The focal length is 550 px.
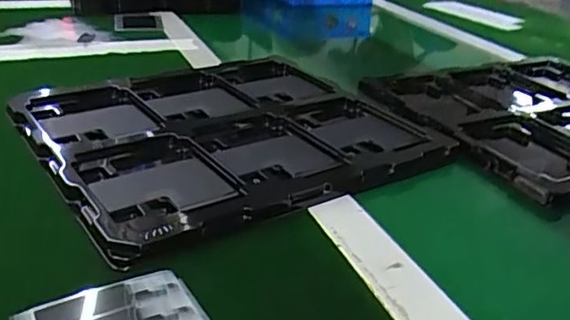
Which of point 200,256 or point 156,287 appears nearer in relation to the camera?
point 156,287

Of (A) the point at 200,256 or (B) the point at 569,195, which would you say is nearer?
(A) the point at 200,256

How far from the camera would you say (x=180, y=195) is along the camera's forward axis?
0.404 metres

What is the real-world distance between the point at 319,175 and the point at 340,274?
0.300 feet

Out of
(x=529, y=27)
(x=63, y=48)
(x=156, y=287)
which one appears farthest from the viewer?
(x=529, y=27)

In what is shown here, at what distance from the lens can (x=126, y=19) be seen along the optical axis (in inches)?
33.36

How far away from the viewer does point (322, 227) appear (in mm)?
396

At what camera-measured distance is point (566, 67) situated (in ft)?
2.729

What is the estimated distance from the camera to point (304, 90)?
0.632 m

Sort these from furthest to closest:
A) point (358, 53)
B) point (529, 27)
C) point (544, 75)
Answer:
point (358, 53) > point (529, 27) > point (544, 75)

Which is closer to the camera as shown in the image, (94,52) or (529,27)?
(94,52)

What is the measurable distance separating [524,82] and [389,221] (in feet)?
1.375

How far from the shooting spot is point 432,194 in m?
0.513

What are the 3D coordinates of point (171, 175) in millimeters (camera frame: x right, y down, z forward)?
(-89, 13, 431)

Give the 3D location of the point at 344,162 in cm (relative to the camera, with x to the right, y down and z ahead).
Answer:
(5.1, 0.2, 47.3)

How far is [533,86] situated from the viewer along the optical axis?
0.792m

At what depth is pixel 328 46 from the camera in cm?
173.4

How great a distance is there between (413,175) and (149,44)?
1.410 feet

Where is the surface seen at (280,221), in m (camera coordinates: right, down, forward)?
(-0.003, 0.045, 0.396)

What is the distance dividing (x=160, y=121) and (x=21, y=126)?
0.123 metres

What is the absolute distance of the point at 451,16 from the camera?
119.4 cm

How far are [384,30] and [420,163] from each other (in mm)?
1604

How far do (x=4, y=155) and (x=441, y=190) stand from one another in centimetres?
38.6
